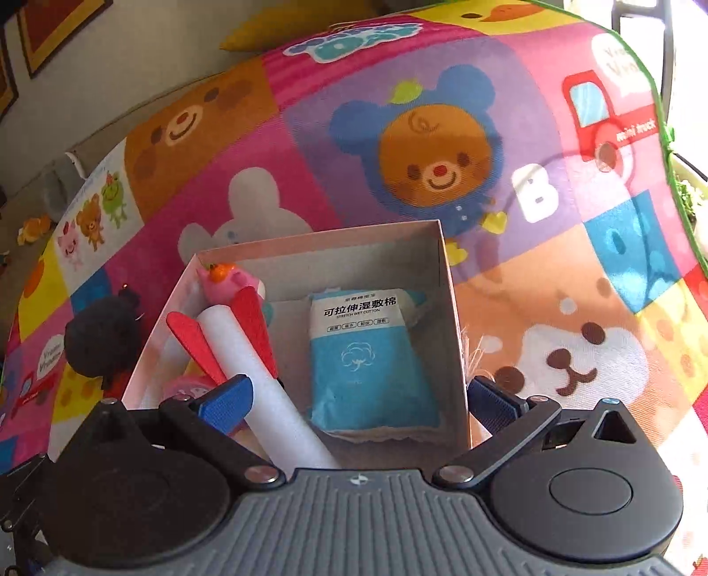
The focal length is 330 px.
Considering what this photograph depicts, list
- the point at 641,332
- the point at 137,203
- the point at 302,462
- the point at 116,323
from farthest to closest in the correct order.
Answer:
the point at 137,203, the point at 116,323, the point at 641,332, the point at 302,462

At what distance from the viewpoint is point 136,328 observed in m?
0.260

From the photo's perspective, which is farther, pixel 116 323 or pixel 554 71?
pixel 116 323

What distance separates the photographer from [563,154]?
8.46 inches

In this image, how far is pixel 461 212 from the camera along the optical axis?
24.9 centimetres

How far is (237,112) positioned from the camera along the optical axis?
248 millimetres

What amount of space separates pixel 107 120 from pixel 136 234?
3.885ft

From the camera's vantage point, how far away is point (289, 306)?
259 millimetres

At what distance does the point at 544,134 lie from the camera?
208 millimetres

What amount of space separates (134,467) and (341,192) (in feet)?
0.771

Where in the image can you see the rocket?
(261, 377)

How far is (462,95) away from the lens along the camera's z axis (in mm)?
205

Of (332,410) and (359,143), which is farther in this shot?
(359,143)

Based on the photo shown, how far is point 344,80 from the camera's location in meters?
0.223

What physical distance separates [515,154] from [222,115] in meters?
0.256

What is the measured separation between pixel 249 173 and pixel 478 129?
18.9 cm

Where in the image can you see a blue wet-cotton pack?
[369, 359]

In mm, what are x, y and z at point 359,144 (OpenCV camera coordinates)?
(0, -117, 233)

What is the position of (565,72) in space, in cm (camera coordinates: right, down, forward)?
(17.0, -18.5, 18.2)
